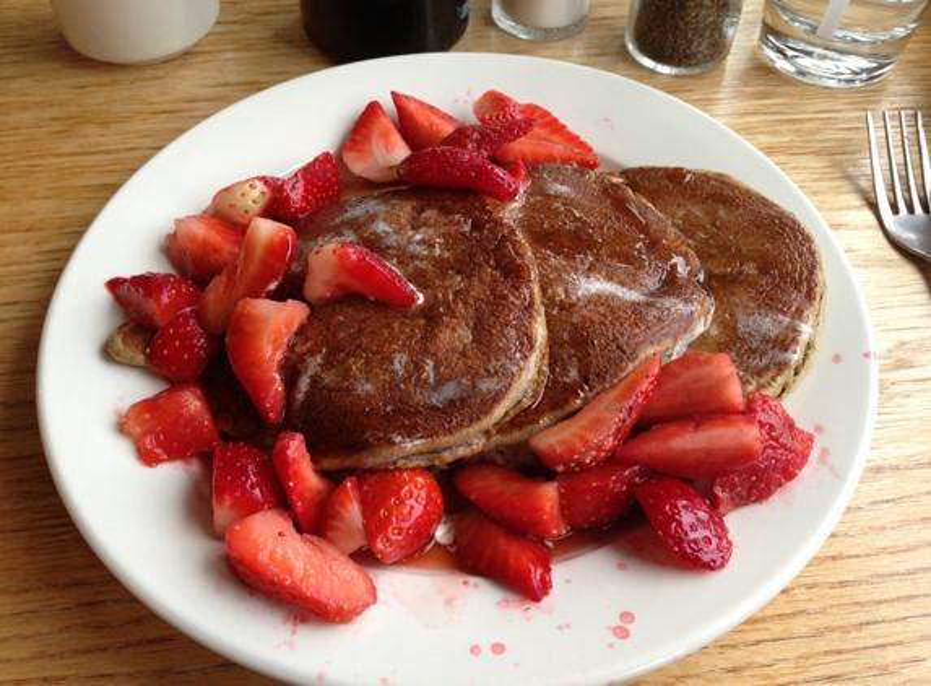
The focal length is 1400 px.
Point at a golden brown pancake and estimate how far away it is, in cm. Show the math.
Position in the image: (600, 288)
Endpoints: (519, 460), (613, 178)
Size in the image = sqrt((613 - 519)^2 + (460 - 178)^2) = 297 px
Physical size: about 9.7 cm
Distance from the camera = focal length * physical size / size in the image = 1400 * 9.7 / 297 = 45.7 cm
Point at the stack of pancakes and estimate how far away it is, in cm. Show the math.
Position in the image: (543, 306)
Endpoints: (285, 369), (811, 243)
Size in the image = sqrt((811 - 285)^2 + (369 - 243)^2) = 541 px
Physical size: about 17.5 cm
Distance from the camera = focal length * physical size / size in the image = 1400 * 17.5 / 541 = 45.3 cm
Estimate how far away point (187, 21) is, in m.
0.59
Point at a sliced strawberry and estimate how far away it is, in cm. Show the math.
Position in the image: (298, 566)
Endpoints: (228, 529), (371, 605)
Size in the image = sqrt((371 - 228)^2 + (605 - 529)^2) = 162 px
Physical size: about 4.6 cm
Distance from the camera = focal length * physical size / size in the image = 1400 * 4.6 / 162 = 39.8 cm
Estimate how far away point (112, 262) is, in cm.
47.3
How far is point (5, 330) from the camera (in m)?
0.49
